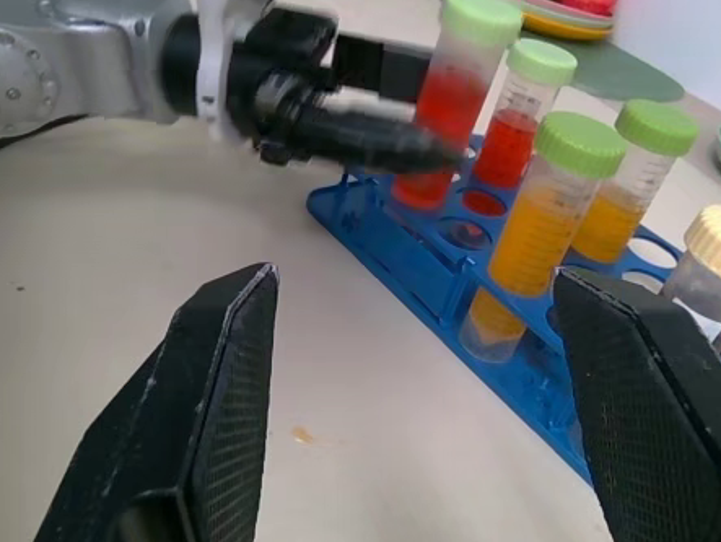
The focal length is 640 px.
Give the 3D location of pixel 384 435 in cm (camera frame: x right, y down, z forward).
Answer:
(1.0, 6.5, 25.5)

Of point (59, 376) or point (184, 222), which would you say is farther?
point (184, 222)

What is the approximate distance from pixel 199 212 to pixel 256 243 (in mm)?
36

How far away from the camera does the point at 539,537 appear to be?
9.25 inches

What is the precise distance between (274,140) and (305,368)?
0.317 ft

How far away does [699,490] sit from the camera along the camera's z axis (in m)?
0.063

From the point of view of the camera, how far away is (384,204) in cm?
31.2

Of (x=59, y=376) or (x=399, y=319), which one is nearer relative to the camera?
(x=59, y=376)

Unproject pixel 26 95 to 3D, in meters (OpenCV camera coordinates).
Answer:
(-0.140, -0.074, 0.265)

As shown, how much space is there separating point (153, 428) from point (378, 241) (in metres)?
0.264

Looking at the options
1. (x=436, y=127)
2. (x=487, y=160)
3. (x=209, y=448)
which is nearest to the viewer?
(x=209, y=448)

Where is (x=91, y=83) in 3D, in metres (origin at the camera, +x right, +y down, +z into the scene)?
(-0.116, -0.081, 0.273)

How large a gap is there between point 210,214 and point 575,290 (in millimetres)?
269

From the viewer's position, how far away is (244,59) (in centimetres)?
26.2

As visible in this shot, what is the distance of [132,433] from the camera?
0.208ft

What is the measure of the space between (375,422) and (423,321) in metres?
0.070

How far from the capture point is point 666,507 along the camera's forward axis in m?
0.068

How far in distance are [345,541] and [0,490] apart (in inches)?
4.40

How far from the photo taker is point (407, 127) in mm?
257

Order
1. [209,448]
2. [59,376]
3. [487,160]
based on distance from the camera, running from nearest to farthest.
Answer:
[209,448]
[59,376]
[487,160]

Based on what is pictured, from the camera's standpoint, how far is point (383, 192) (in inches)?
12.33

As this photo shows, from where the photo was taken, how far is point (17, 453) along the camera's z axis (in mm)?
213

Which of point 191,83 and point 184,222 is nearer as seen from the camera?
point 191,83
